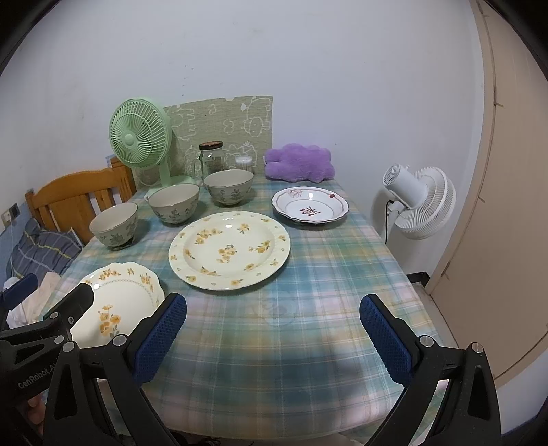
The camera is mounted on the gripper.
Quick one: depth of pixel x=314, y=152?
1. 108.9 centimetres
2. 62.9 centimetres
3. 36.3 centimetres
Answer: 2
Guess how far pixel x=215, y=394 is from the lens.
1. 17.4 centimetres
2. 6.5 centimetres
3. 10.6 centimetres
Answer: 1
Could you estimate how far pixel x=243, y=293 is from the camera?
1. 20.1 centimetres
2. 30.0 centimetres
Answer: 2
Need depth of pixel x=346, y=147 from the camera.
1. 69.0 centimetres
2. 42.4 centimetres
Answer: 1
